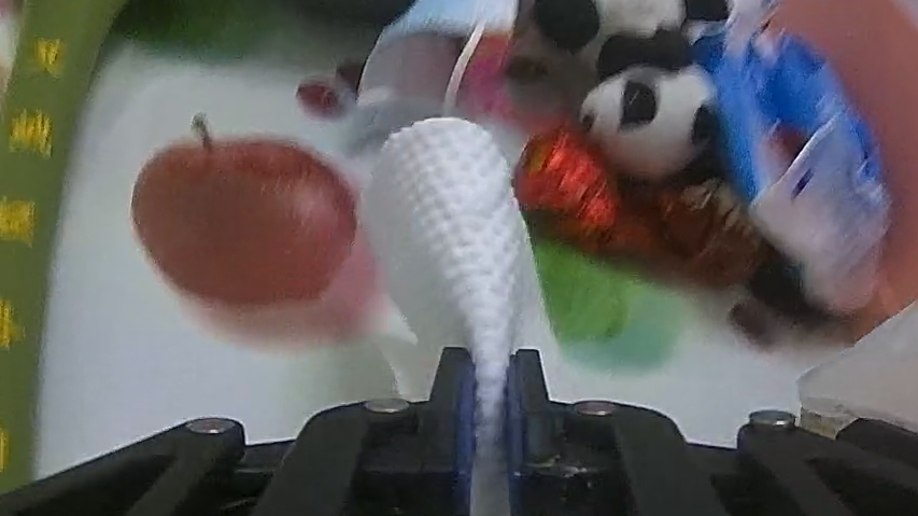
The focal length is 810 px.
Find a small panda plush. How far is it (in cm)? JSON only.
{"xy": [651, 124], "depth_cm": 33.5}
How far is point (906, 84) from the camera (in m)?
0.337
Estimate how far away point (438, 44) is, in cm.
32.1
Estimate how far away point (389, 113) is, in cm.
34.9
